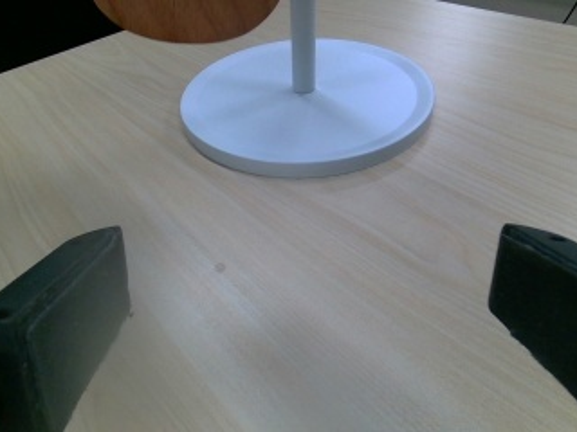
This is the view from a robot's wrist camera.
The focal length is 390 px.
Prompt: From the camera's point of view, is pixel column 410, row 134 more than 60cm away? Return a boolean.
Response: False

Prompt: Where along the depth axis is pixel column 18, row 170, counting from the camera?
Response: Somewhere near 29.2cm.

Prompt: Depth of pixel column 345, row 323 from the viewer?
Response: Approximately 18.8cm.

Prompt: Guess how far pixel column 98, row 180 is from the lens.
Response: That's 27.7cm.

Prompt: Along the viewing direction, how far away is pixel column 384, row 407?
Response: It's 16.0cm away.

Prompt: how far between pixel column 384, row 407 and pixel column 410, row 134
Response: approx 18.5cm

